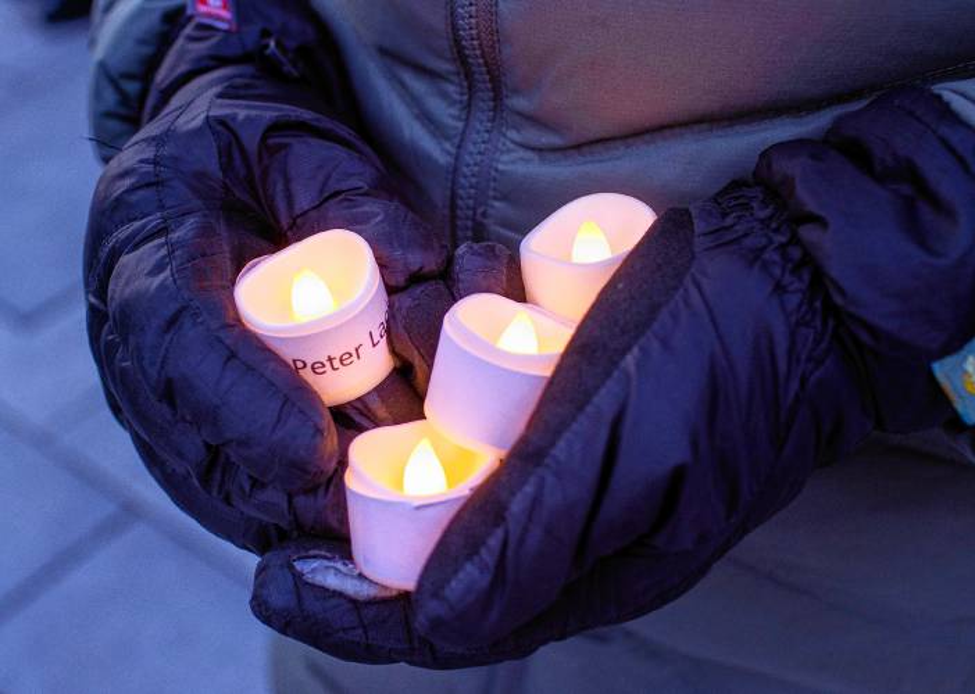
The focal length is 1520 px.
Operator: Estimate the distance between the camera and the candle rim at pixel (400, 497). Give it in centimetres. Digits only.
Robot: 34.5
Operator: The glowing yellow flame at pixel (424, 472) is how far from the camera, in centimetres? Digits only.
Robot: 36.5
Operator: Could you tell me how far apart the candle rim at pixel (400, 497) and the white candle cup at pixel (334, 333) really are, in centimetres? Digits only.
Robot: 4.8
